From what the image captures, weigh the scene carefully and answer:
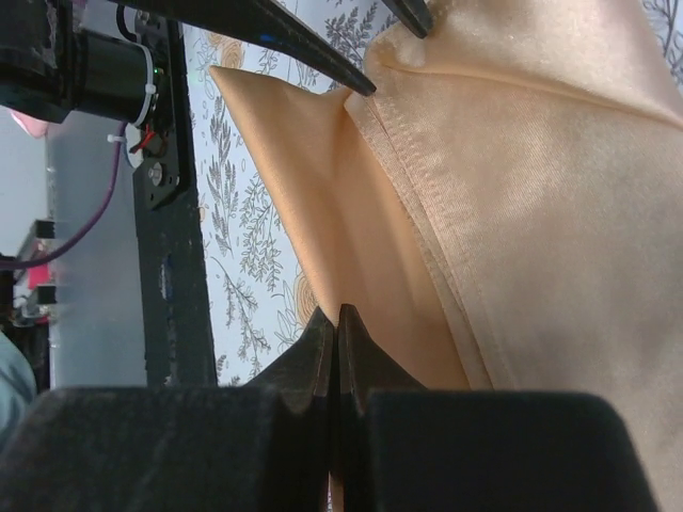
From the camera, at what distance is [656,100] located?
106mm

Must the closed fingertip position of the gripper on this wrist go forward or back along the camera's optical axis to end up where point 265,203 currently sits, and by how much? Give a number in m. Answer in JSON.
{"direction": "forward", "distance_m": 0.093}

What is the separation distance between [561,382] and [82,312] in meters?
0.582

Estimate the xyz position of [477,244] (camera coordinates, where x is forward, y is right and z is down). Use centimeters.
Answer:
(14.2, 4.6, -0.5)

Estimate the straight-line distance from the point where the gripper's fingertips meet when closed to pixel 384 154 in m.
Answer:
0.064

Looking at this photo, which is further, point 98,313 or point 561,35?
point 98,313

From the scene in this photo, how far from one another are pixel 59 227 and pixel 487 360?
2.365 ft

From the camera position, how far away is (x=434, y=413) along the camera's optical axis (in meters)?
0.032

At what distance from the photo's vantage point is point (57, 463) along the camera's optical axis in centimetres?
3.0

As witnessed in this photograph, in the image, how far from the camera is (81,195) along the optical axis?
0.555 meters

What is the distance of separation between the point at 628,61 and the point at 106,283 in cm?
50.0

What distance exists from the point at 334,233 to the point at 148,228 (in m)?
0.284

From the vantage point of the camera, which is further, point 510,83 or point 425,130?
point 425,130

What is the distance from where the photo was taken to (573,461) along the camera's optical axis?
3.0cm

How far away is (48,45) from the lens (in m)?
0.274

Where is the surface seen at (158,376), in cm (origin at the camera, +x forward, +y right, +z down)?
(35.1, -15.4, 9.7)

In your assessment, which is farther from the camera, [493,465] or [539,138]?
[539,138]

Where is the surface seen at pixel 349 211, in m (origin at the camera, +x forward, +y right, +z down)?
(0.157, 0.003, -0.018)

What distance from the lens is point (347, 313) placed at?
0.428ft

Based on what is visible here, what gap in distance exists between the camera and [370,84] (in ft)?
0.476

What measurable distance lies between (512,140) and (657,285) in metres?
0.059

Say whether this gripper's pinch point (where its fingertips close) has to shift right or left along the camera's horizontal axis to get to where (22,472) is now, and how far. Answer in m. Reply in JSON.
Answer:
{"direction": "left", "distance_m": 0.021}

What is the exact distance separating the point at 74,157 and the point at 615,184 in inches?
26.61

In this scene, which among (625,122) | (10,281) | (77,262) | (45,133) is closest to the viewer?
(625,122)

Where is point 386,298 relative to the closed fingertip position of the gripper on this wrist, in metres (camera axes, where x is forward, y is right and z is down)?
(0.005, 0.018, -0.005)

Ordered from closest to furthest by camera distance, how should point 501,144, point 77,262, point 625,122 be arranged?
point 625,122 < point 501,144 < point 77,262

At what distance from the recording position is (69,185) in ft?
1.993
